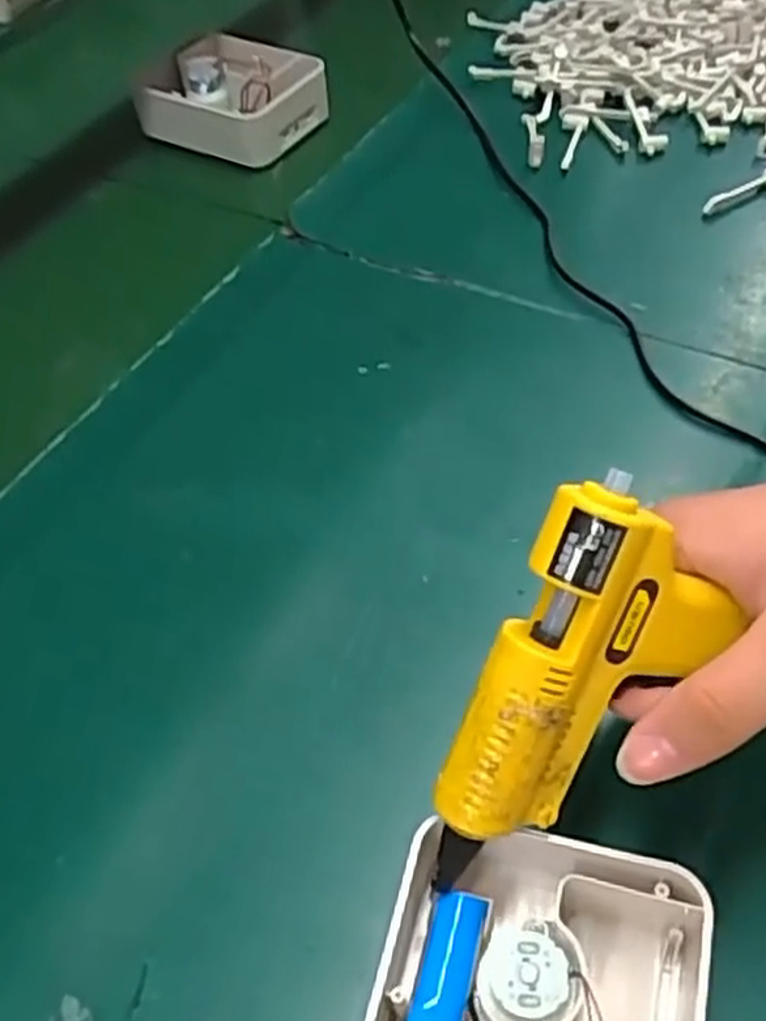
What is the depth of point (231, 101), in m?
0.669
